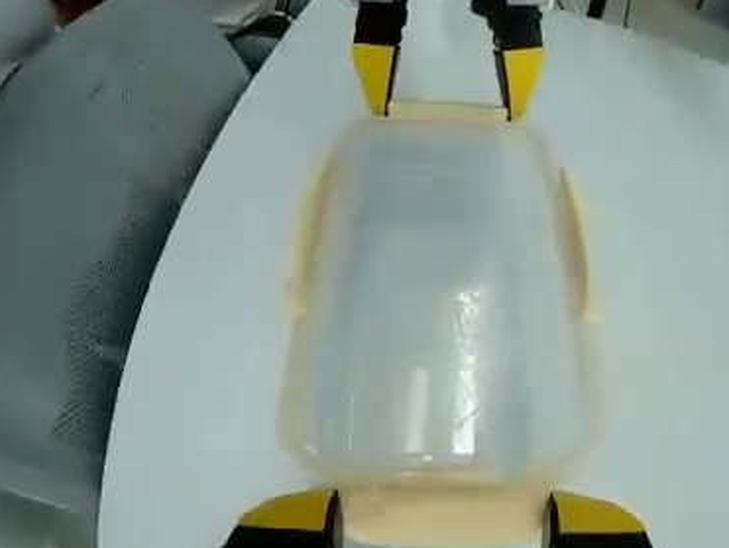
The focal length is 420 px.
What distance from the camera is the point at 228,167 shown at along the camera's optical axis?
1.090 ft

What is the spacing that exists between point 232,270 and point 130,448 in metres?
0.14

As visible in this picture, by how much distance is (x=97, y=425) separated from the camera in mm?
229

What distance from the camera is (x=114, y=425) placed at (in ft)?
0.73

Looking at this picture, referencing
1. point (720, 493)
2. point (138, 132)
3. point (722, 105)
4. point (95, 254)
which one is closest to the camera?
point (720, 493)

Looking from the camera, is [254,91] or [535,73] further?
[254,91]

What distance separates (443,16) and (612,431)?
52.7cm

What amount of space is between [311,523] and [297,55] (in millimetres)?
468

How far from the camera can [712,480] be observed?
0.17 meters

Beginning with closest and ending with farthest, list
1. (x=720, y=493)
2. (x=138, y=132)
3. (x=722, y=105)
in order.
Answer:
(x=720, y=493) < (x=138, y=132) < (x=722, y=105)

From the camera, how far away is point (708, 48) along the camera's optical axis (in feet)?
7.13

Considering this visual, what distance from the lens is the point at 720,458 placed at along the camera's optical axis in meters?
0.18

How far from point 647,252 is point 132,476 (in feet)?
1.29

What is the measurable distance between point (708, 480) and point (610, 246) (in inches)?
7.35

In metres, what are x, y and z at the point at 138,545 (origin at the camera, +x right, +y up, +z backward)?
(-0.145, -0.157, -0.183)

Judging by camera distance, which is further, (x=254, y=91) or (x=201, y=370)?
(x=254, y=91)

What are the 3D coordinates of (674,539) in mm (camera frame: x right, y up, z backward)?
(178, -161, -157)

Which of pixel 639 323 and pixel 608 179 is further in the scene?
pixel 608 179

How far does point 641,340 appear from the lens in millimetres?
229

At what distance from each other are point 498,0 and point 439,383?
0.18 metres

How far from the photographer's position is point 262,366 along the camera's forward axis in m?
0.24

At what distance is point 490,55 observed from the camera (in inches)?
16.36

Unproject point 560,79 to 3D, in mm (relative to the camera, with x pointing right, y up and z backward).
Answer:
(211, 223, -390)
